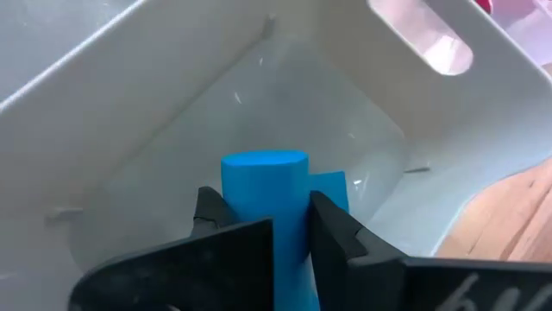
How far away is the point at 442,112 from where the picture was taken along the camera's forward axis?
0.144 meters

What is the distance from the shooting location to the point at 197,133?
0.156 meters

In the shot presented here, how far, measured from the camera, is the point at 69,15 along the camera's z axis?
0.519 ft

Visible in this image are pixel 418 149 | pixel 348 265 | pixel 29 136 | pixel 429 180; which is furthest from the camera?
pixel 418 149

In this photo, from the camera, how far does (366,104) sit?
174mm

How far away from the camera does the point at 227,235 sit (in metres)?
0.053

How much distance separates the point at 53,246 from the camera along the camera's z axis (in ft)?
0.426

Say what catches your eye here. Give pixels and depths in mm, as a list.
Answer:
- blue block [263,176]: 85 mm

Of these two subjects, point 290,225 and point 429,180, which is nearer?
point 290,225

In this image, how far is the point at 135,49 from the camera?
0.094m

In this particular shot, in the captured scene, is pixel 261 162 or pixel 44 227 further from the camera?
pixel 44 227

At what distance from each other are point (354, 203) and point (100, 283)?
14.7 cm

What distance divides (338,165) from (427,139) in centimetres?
5.3

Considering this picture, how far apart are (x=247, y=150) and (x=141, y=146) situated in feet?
0.185

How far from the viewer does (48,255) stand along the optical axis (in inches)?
5.06

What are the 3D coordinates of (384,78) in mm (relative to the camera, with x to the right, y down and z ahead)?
(59, -44, 154)

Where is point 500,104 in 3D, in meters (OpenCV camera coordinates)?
(0.097, -0.023, 0.120)

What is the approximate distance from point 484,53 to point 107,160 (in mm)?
171
